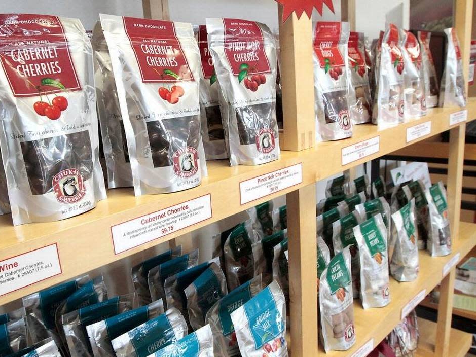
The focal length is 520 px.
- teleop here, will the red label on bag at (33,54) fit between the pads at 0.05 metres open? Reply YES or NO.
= NO.
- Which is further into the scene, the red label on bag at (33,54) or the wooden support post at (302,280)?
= wooden support post
